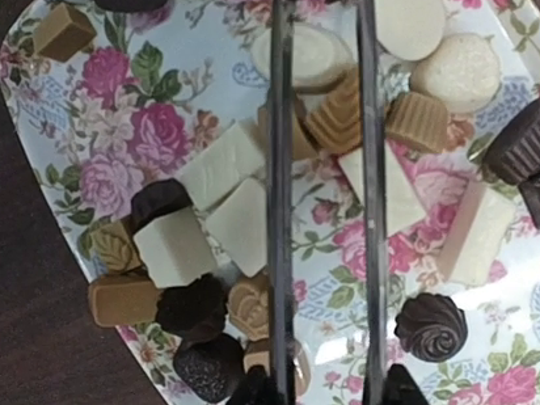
Input: How should the TCP move, along its own three axes, to reach the flowered tray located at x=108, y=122? Reply in plain English.
Output: It needs 97 mm to the left, 26 mm up and 106 mm forward.
Input: From the tips of the fingers, how far is it to the tan chocolate located at x=64, y=32? Reply in plain English.
Output: About 166 mm from the tan chocolate located at x=64, y=32.
